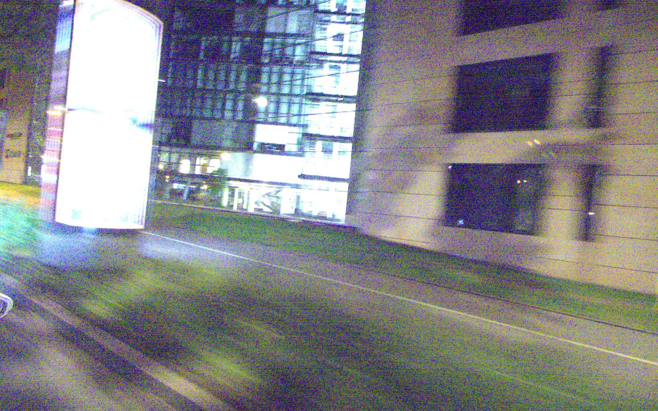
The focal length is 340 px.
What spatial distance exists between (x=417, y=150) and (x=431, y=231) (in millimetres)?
3016

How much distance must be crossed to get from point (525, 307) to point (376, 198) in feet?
26.1

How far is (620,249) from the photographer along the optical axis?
31.8ft

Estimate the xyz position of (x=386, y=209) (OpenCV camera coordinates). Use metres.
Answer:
(2.23, -0.19, 13.52)

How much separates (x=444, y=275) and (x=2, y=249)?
27.7 feet

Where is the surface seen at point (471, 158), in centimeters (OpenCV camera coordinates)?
(498, -192, 1193)

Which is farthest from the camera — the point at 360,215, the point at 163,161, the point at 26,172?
the point at 163,161

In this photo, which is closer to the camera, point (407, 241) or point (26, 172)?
point (407, 241)

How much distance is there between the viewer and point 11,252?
19.2 feet

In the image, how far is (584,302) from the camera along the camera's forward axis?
6396mm

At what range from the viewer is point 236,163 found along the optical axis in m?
41.3

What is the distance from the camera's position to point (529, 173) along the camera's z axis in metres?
11.5

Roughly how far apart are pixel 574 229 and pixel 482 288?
5.38 metres

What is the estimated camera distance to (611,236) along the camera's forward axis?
980 centimetres

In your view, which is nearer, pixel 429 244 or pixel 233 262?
pixel 233 262

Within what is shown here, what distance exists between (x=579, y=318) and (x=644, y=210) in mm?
5867

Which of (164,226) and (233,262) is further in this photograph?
(164,226)

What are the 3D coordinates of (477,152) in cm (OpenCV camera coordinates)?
(513, -209, 1183)

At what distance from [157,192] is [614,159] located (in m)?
44.8

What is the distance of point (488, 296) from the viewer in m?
6.77

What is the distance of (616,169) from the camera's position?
386 inches

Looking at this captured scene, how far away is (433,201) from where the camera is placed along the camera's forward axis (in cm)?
1257

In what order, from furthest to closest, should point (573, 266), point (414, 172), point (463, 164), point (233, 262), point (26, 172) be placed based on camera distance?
point (26, 172) > point (414, 172) > point (463, 164) > point (573, 266) > point (233, 262)
